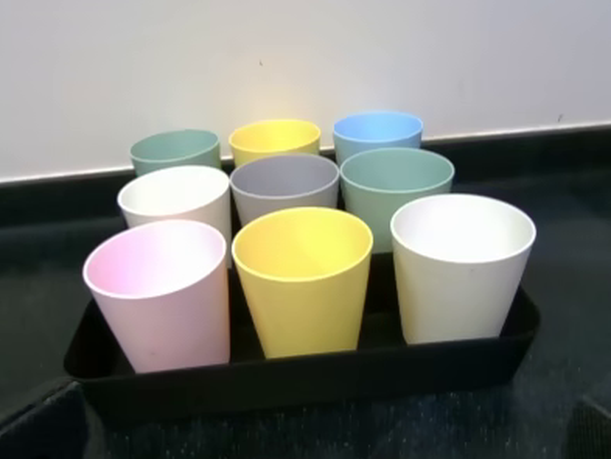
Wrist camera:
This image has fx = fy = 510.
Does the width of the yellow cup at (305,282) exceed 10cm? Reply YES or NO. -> NO
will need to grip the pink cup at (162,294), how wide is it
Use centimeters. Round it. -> ~7cm
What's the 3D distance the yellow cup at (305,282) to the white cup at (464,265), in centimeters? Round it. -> ~8cm
